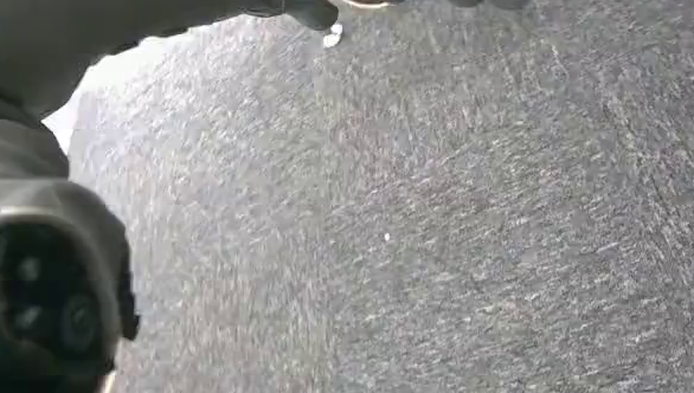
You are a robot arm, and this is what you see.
<question>At what distance from the camera does point <381, 118> appear?</question>
<answer>79.7 cm</answer>
<question>What's the distance between point <404, 107> and point <617, 31>?</question>
<answer>31.8 cm</answer>
<question>Depth-wise, which is further back, point <403, 152> or point <653, 70>?</question>
<answer>point <403, 152></answer>
